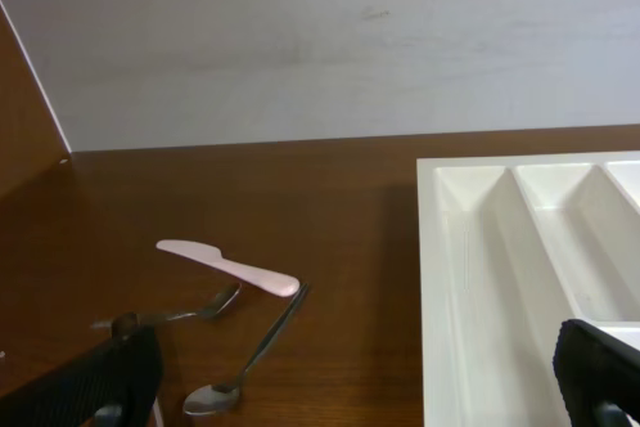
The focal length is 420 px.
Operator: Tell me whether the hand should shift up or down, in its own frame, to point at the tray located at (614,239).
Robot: You'd move down.
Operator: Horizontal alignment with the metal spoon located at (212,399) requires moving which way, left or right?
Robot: I'd say left.
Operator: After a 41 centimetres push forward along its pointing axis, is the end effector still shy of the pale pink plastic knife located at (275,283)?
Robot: no
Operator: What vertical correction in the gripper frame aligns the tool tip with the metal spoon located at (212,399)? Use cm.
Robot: You'd move 16.3 centimetres down.
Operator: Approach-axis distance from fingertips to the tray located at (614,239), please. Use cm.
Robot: That'd be 22.8 centimetres.
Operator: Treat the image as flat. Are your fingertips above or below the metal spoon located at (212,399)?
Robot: The fingertips appear above the metal spoon located at (212,399) in the image.
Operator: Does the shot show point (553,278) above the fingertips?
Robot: Yes.
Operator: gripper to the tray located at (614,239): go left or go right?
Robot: Hmm, right.
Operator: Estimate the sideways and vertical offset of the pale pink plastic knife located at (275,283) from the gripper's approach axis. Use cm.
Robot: Shift 7.4 centimetres left and 15.4 centimetres down.
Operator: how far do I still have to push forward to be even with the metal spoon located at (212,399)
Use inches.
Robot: I'd say 4.4 inches.
